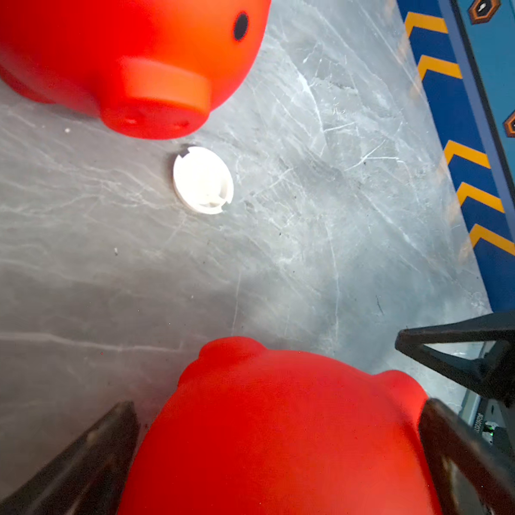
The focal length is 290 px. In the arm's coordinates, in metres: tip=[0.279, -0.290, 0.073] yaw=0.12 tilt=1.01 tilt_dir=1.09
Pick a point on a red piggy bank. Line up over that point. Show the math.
Red piggy bank: pixel (279, 431)
Spot straight below the gripper: (280, 416)
Offset right in the picture ~ -0.016 m
Offset up in the picture ~ 0.001 m
Picture right, in the arm's axes = (cos(yaw), sin(yaw)) = (cos(0.12), sin(0.12)) = (0.993, 0.120)
Picture up, in the arm's axes = (-sin(yaw), cos(yaw)) = (-0.120, 0.993)
Move = offset right * picture right + offset up * picture up = -0.016 * (0.993, 0.120) + 0.001 * (-0.120, 0.993) = (-0.016, -0.001) m
New position = tip + move = (0.279, -0.290) + (-0.016, -0.001) = (0.263, -0.291) m
Length of the move = sqrt((-0.016)**2 + (-0.001)**2) = 0.016 m
Lined up before moving (within 0.02 m)? 0.016 < 0.02, so yes
